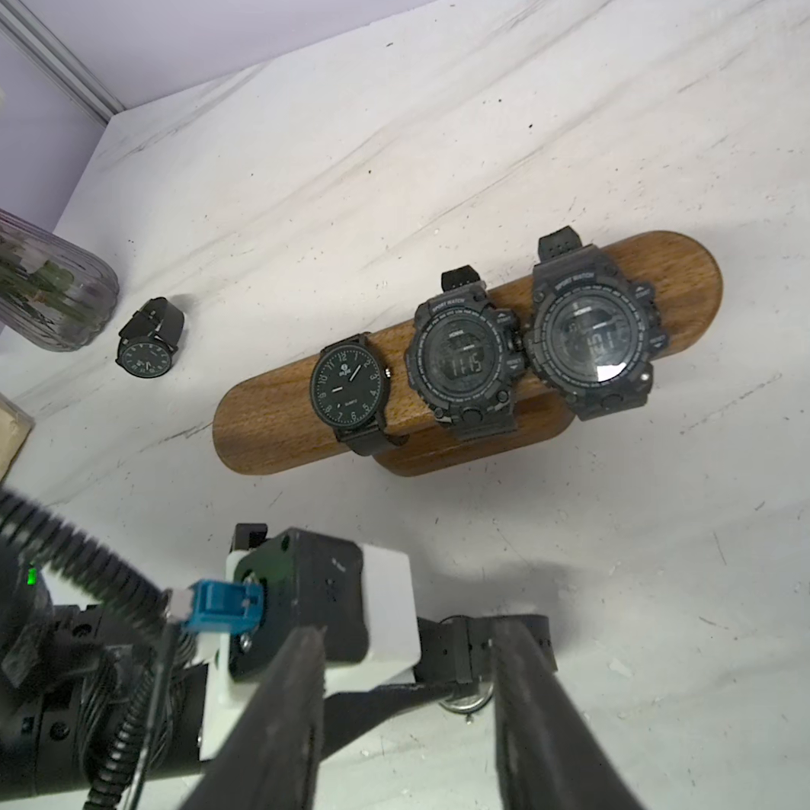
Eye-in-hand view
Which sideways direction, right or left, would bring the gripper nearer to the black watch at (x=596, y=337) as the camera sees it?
right
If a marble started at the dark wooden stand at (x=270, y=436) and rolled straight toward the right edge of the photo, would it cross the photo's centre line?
yes
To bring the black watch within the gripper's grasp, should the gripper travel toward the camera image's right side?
yes
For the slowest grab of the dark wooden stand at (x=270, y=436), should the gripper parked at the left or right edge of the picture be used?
right
